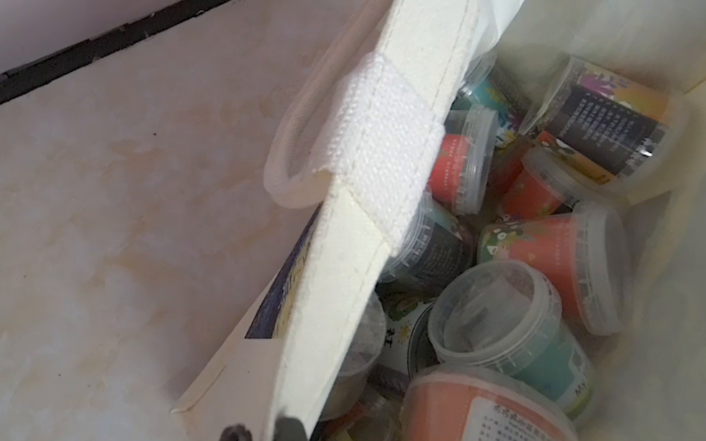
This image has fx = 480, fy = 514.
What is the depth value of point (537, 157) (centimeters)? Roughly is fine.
35 cm.
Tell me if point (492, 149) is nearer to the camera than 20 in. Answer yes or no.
Yes.
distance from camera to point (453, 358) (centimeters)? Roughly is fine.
27 cm.
